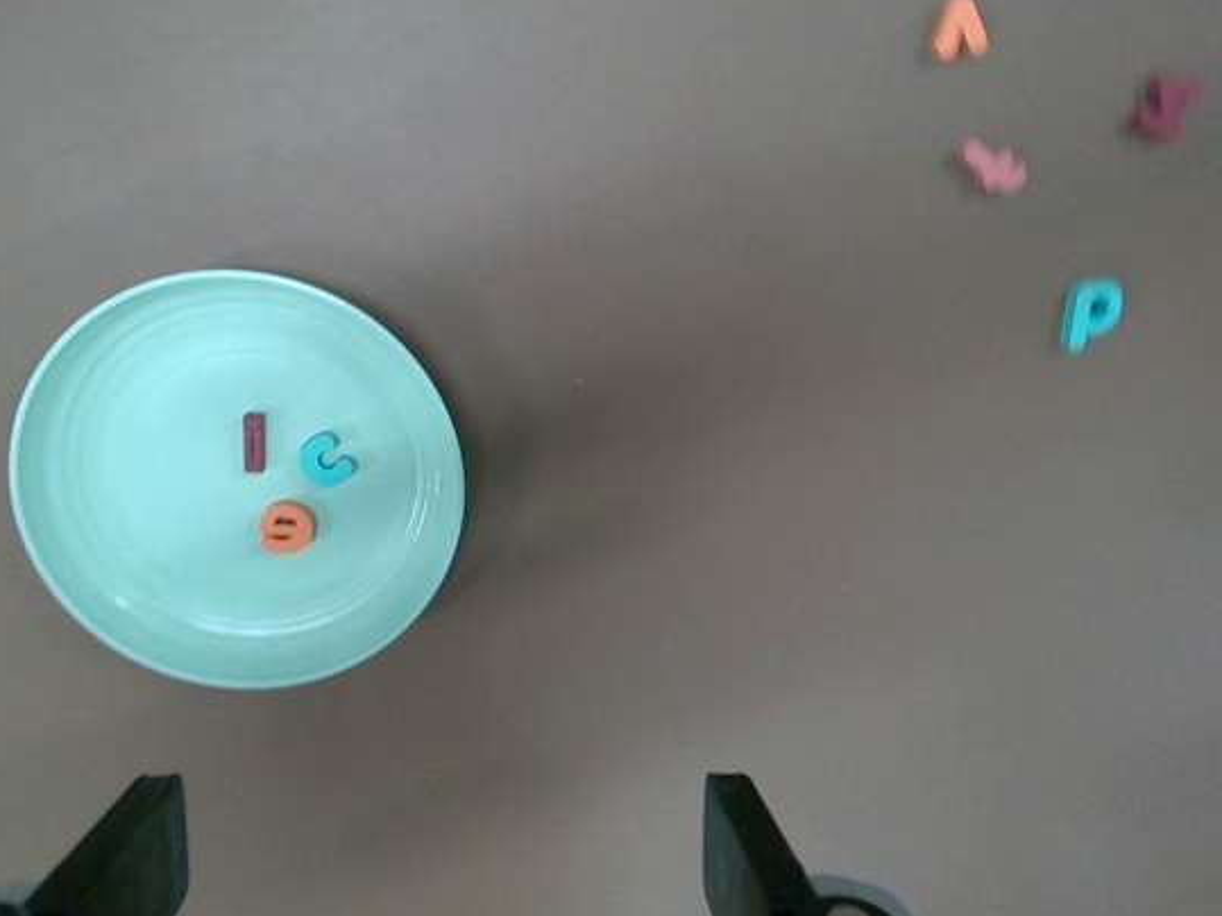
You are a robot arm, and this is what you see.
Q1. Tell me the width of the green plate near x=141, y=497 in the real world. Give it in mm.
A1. 197 millimetres

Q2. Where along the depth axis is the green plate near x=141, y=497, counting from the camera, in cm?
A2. 40.6 centimetres

